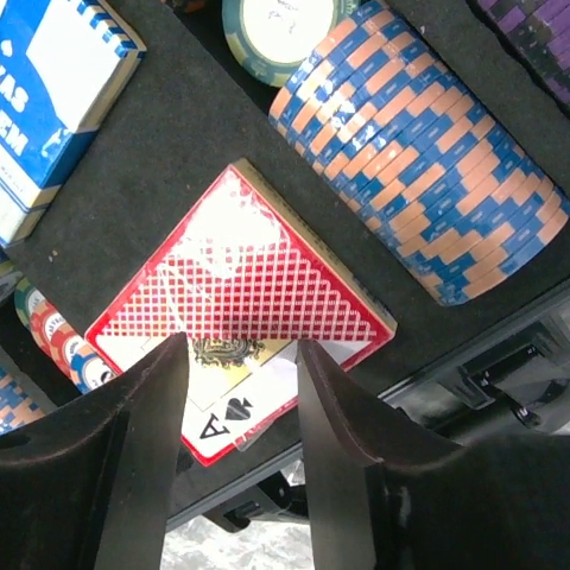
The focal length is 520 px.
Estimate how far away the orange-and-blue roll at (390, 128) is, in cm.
11.5
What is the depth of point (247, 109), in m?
0.140
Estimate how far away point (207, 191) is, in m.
0.144
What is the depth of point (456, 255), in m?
0.117
